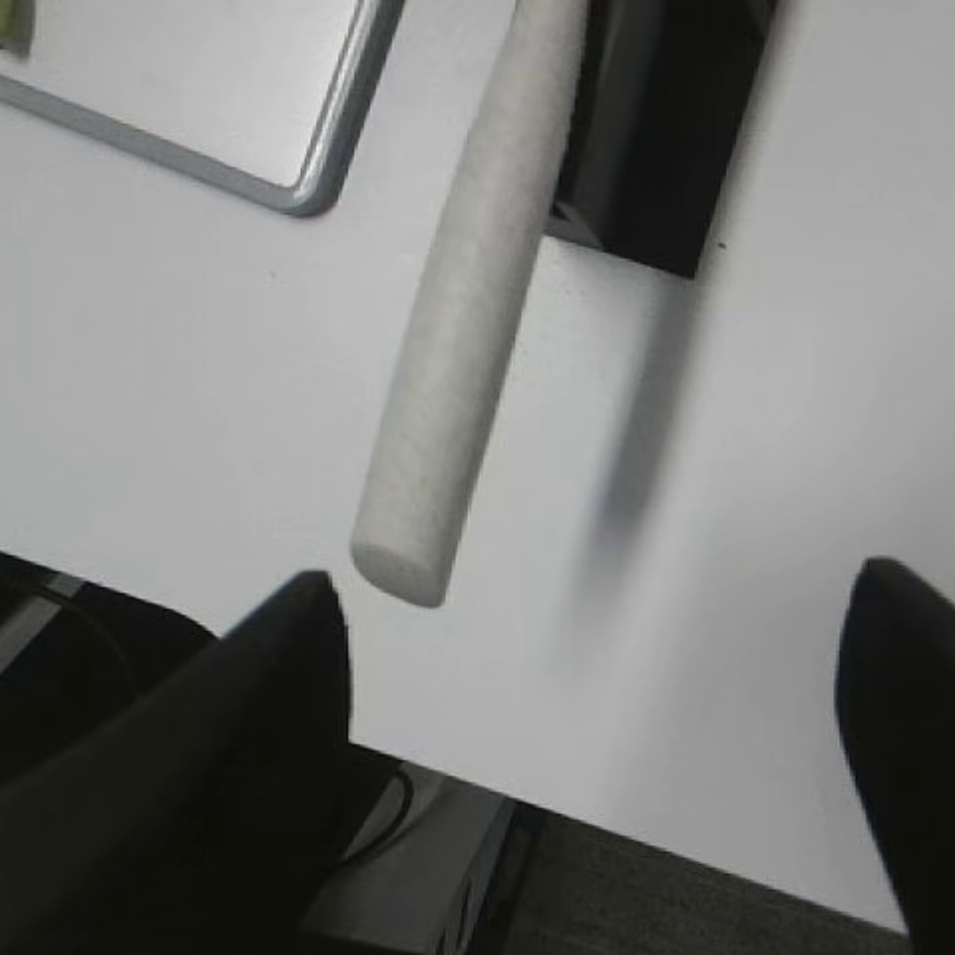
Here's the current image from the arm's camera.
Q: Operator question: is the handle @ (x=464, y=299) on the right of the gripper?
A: nope
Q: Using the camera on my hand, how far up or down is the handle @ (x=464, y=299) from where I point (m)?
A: up: 0.024 metres
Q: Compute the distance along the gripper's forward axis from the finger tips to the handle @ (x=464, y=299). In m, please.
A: 0.072 metres
